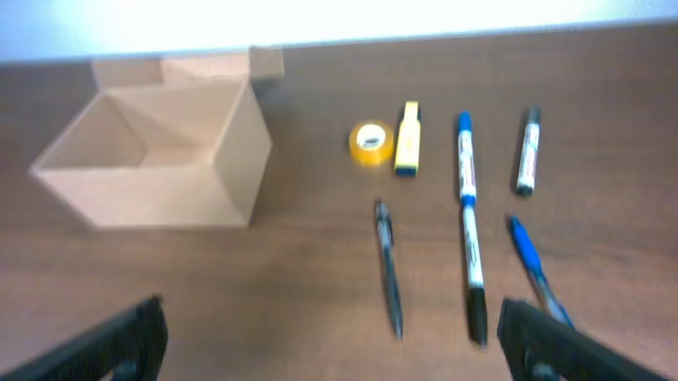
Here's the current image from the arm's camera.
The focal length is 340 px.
Operator: which one closer to gripper, the black pen seen at (382,217) or the yellow highlighter seen at (410,125)?
Robot: the black pen
Operator: does the tool need to go right to center on the blue pen seen at (521,238)
Robot: yes
Operator: tool tip to the blue marker seen at (467,173), distance please
Robot: 30.7 centimetres
Operator: How far ahead, along the approach direction, is the blue pen seen at (521,238) from the gripper fingers?
Robot: 19.7 centimetres
